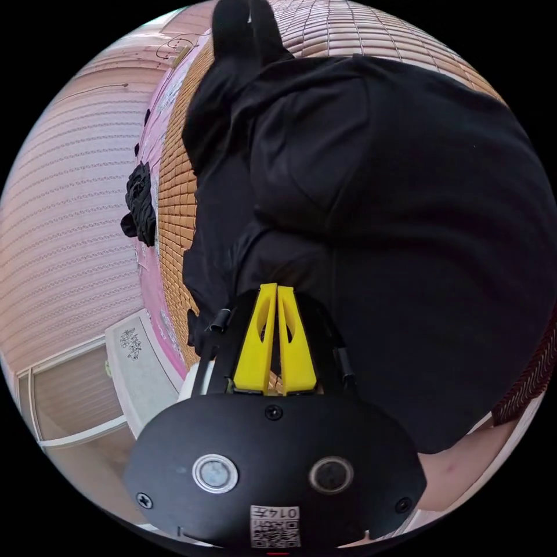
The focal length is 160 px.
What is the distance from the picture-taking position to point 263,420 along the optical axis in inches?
1.67

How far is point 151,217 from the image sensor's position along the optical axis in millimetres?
498

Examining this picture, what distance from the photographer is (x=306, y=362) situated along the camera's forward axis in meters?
0.069

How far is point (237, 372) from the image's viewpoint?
0.063 metres

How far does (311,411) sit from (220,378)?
3.9 centimetres

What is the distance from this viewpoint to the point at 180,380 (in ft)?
3.425

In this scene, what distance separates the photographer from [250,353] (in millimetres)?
71

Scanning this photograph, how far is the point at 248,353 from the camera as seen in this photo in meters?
0.071

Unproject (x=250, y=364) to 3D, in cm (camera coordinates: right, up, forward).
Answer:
(-1.4, -3.6, 6.7)

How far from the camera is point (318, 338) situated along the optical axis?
0.081 m

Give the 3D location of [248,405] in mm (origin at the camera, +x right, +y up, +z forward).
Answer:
(-11, -42, 46)

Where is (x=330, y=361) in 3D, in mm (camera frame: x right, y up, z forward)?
(23, -36, 69)

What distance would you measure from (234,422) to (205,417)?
0.010 metres

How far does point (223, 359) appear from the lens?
2.63 inches
